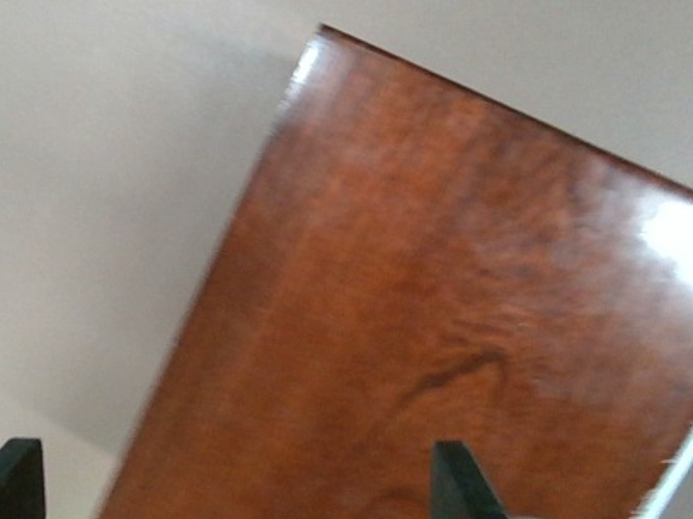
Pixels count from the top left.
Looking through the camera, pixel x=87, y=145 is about 0.57 meters away.
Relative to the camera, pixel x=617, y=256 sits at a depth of 0.34 meters.
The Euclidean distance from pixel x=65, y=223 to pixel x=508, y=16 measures 0.42 meters.
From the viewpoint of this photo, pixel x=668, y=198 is 0.33 meters away.
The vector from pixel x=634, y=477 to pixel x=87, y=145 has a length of 0.48 meters.
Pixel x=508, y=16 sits 0.53 meters from the camera.
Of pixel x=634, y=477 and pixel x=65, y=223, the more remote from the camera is pixel x=65, y=223.
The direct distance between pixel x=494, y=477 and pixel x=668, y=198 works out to 0.16 meters.
